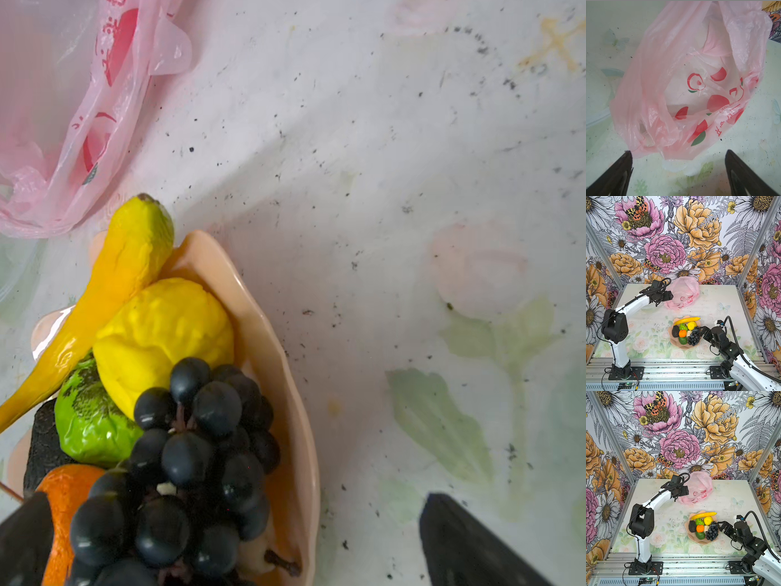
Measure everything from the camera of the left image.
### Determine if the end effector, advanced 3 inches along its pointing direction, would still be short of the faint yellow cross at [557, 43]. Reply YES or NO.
YES

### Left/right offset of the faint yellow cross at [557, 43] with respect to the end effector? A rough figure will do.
right: 13 centimeters

